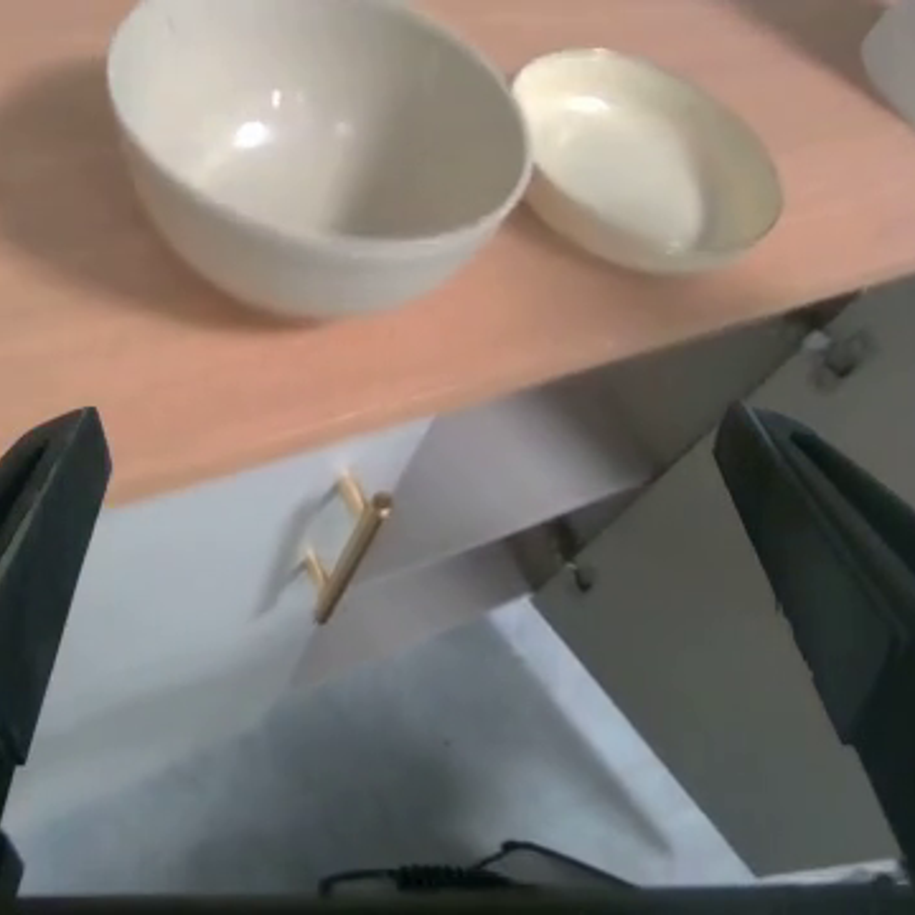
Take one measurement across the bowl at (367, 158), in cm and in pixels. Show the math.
Real size: about 13.5 cm
Endpoints: (128, 158), (527, 158)
Size in pixels = 527 - 128 = 399 px
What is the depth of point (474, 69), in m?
0.314
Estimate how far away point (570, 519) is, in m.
0.927
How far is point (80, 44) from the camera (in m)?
0.364
